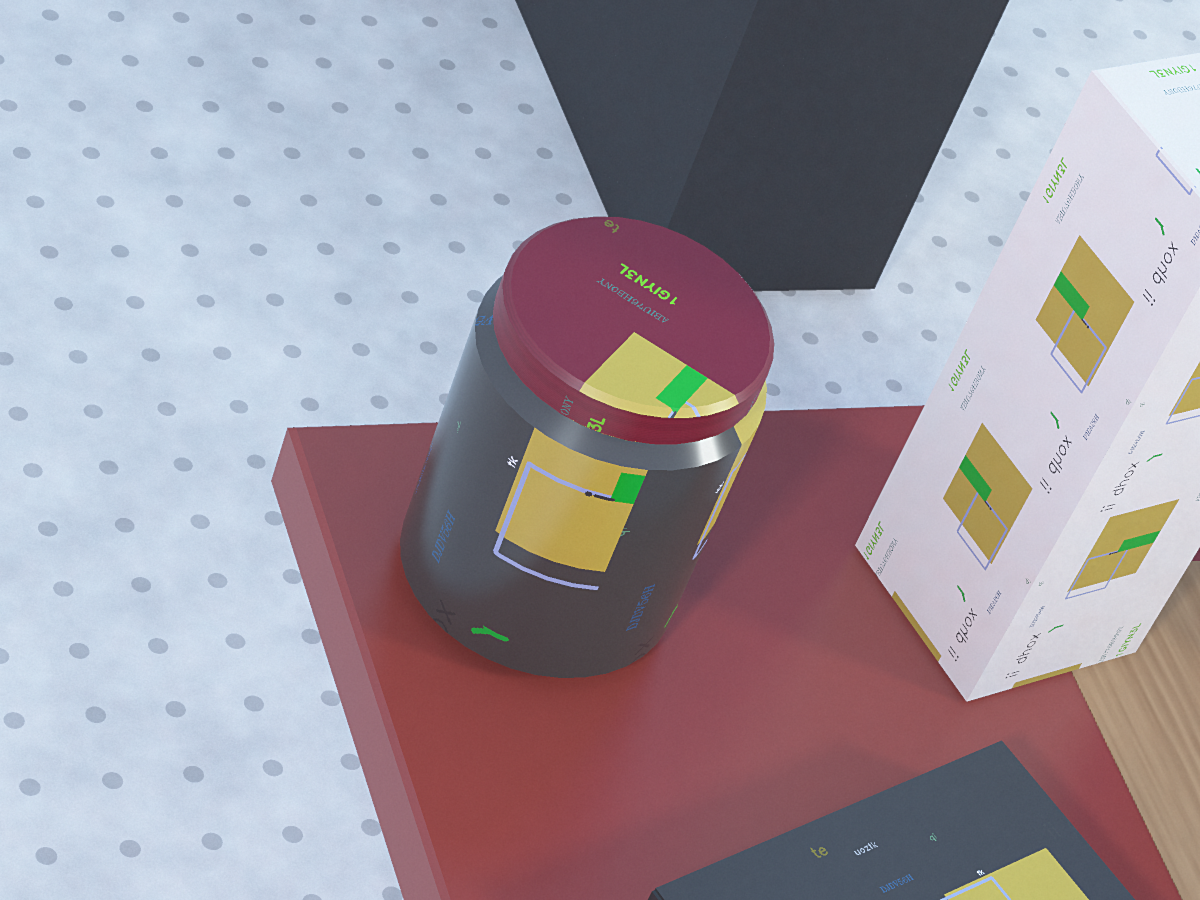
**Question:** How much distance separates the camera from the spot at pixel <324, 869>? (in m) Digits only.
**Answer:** 1.768

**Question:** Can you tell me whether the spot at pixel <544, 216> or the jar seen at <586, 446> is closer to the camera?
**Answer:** jar seen at <586, 446>

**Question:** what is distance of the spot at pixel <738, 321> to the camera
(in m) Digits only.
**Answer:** 0.947

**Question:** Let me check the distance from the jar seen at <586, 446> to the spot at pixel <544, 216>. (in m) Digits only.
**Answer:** 1.284

